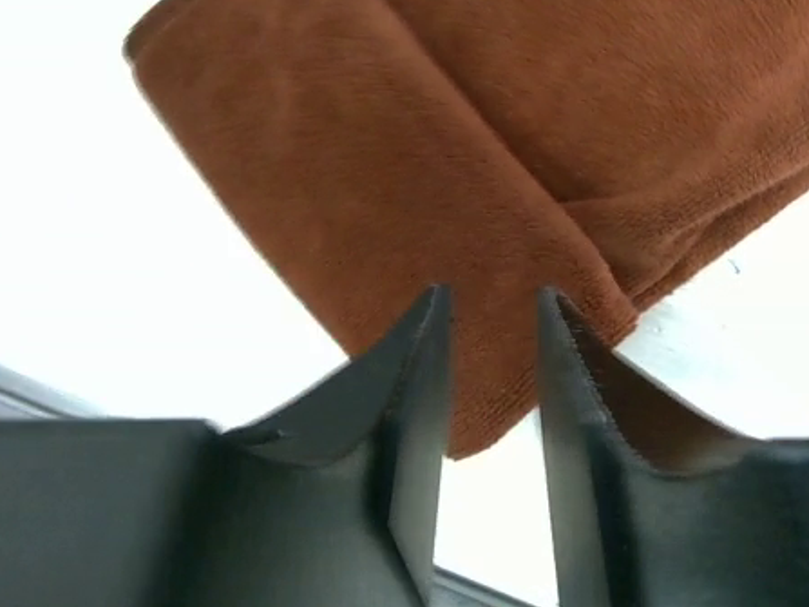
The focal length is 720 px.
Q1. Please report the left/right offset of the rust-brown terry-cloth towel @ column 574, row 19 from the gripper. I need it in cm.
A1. Approximately 2.1 centimetres right.

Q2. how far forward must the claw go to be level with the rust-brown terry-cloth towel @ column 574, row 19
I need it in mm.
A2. 77 millimetres ahead.

